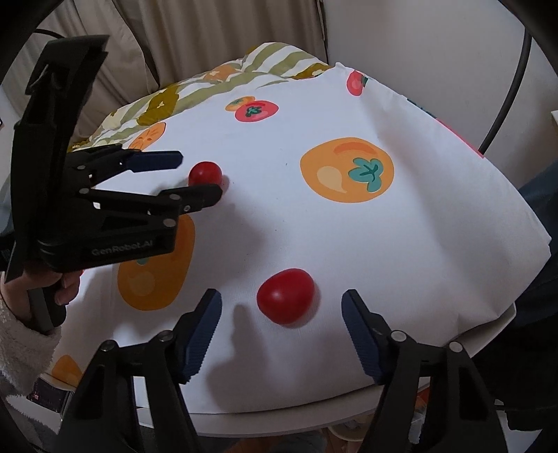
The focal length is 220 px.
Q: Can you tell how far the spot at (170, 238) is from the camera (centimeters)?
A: 11.0 cm.
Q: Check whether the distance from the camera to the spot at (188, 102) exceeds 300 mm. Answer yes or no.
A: Yes.
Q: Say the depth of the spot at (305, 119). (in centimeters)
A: 22.7 cm.
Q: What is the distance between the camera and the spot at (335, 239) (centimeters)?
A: 15.0 cm.
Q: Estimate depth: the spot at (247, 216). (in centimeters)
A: 17.2 cm.
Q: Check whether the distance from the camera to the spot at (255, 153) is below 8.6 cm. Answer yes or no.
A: No.
